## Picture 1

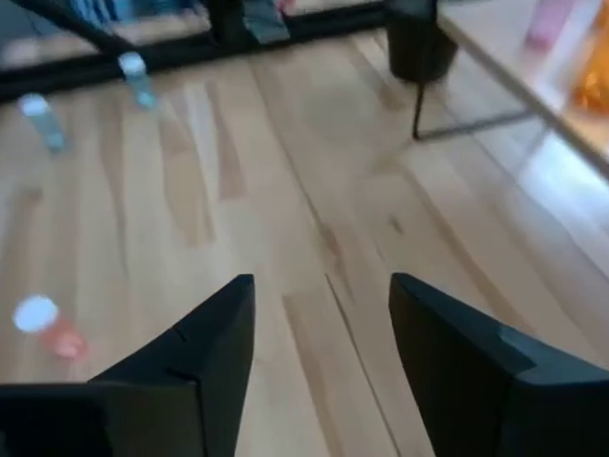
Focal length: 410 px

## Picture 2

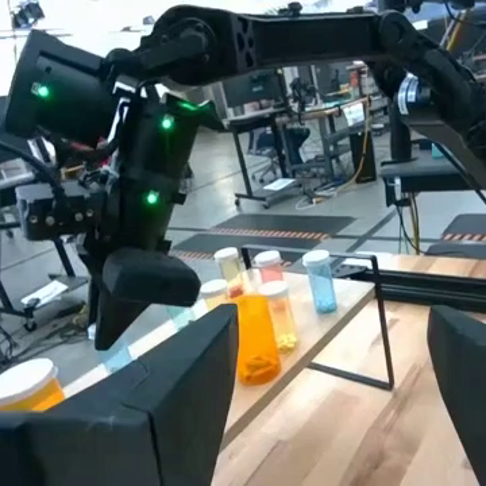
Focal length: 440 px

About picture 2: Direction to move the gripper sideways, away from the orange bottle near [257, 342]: right.
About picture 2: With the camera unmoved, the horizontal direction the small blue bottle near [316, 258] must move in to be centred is left.
